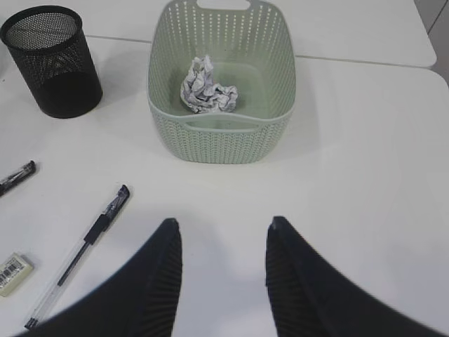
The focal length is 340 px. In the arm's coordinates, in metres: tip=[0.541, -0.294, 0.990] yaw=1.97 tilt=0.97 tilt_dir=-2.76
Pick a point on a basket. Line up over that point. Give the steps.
Basket: at (222, 134)
Where the gripper would land: (210, 309)
Error right in the picture ≈ 0.010 m
Error up in the picture ≈ 0.147 m
Picture right, in the arm's axes = (cos(yaw), sin(yaw)) = (cos(1.97), sin(1.97)) = (-0.389, 0.921)
Picture up, in the arm's axes = (-sin(yaw), cos(yaw)) = (-0.921, -0.389)
Move = error right × picture right + error up × picture up = 0.010 × (-0.389, 0.921) + 0.147 × (-0.921, -0.389) = (-0.139, -0.048) m
Target = tip + move = (0.541, -0.294) + (-0.139, -0.048) = (0.402, -0.342) m
Distance to move = √((-0.139)² + (-0.048)²) = 0.147 m
Lined up before the move (within 0.02 m)? 0.147 ≥ 0.02, so no
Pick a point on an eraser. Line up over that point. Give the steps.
Eraser: at (12, 272)
Where the gripper would land: (210, 309)
Error right in the picture ≈ -0.177 m
Error up in the picture ≈ 0.031 m
Picture right, in the arm's axes = (cos(yaw), sin(yaw)) = (cos(1.97), sin(1.97)) = (-0.389, 0.921)
Picture up, in the arm's axes = (-sin(yaw), cos(yaw)) = (-0.921, -0.389)
Move = error right × picture right + error up × picture up = -0.177 × (-0.389, 0.921) + 0.031 × (-0.921, -0.389) = (0.040, -0.175) m
Target = tip + move = (0.541, -0.294) + (0.040, -0.175) = (0.581, -0.469) m
Distance to move = √(0.040² + (-0.175)²) = 0.180 m
Lined up before the move (within 0.02 m)? 0.180 ≥ 0.02, so no
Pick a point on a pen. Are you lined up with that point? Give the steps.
Pen: at (78, 256)
Where the gripper would land: (210, 309)
Error right in the picture ≈ -0.124 m
Error up in the picture ≈ 0.047 m
Picture right, in the arm's axes = (cos(yaw), sin(yaw)) = (cos(1.97), sin(1.97)) = (-0.389, 0.921)
Picture up, in the arm's axes = (-sin(yaw), cos(yaw)) = (-0.921, -0.389)
Move = error right × picture right + error up × picture up = -0.124 × (-0.389, 0.921) + 0.047 × (-0.921, -0.389) = (0.005, -0.132) m
Target = tip + move = (0.541, -0.294) + (0.005, -0.132) = (0.546, -0.426) m
Distance to move = √(0.005² + (-0.132)²) = 0.132 m
Lined up (within 0.02 m)? 0.132 ≥ 0.02, so no
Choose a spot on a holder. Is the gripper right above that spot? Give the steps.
Holder: at (52, 59)
Where the gripper would land: (210, 309)
Error right in the picture ≈ -0.168 m
Error up in the picture ≈ 0.236 m
Picture right, in the arm's axes = (cos(yaw), sin(yaw)) = (cos(1.97), sin(1.97)) = (-0.389, 0.921)
Picture up, in the arm's axes = (-sin(yaw), cos(yaw)) = (-0.921, -0.389)
Move = error right × picture right + error up × picture up = -0.168 × (-0.389, 0.921) + 0.236 × (-0.921, -0.389) = (-0.152, -0.247) m
Target = tip + move = (0.541, -0.294) + (-0.152, -0.247) = (0.389, -0.541) m
Distance to move = √((-0.152)² + (-0.247)²) = 0.290 m
Lined up (within 0.02 m)? 0.290 ≥ 0.02, so no
